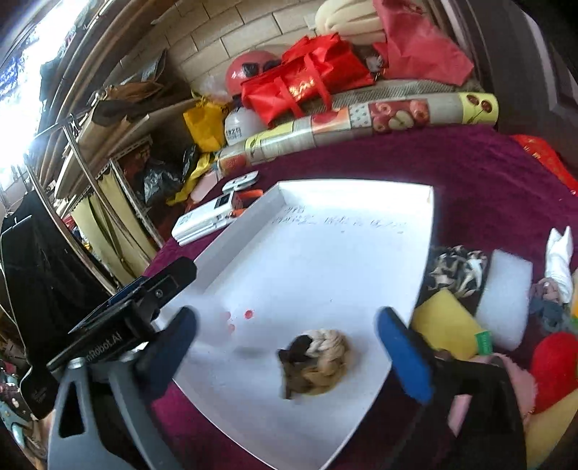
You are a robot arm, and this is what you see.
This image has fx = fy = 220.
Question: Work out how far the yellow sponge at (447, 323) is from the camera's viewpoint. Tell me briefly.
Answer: Approximately 11.7 centimeters.

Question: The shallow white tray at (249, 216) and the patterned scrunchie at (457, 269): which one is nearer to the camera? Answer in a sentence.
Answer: The patterned scrunchie is closest.

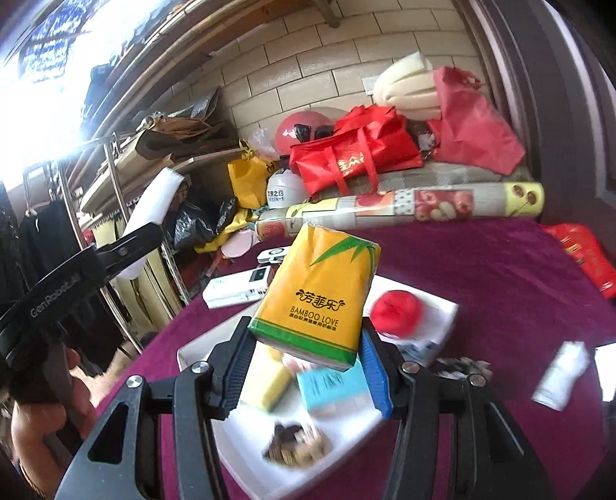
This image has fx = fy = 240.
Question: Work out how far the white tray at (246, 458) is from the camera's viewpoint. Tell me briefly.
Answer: Approximately 17.3 centimeters.

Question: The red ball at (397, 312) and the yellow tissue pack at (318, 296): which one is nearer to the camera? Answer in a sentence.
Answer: The yellow tissue pack is closest.

